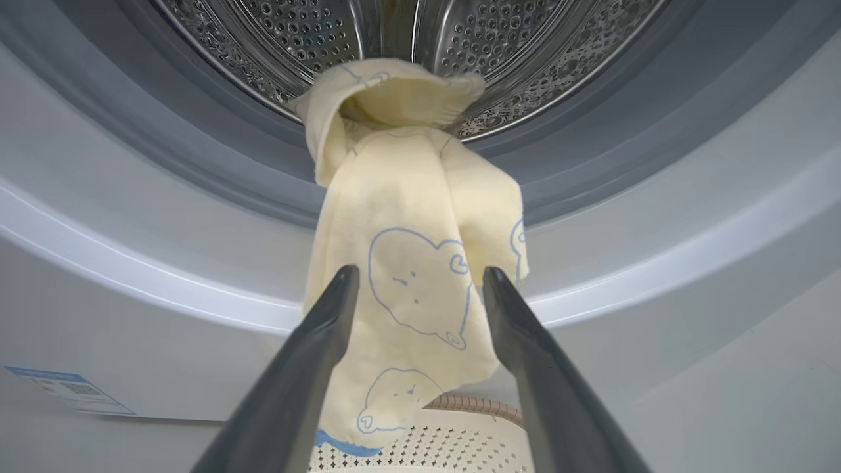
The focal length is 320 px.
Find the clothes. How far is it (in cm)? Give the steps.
Pixel: (407, 263)
Endpoints: (310, 261), (526, 247)
Apparent size = √((526 − 310)² + (261 − 247)²) = 216 px
Real size ≈ 11.0 cm
Distance from the camera = focal length × real size ÷ apparent size = 320 × 11.0 ÷ 216 = 16.3 cm
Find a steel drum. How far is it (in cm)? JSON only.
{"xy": [525, 39], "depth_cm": 42.9}
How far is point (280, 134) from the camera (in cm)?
17.5
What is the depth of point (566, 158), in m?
0.172
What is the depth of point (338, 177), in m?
0.153
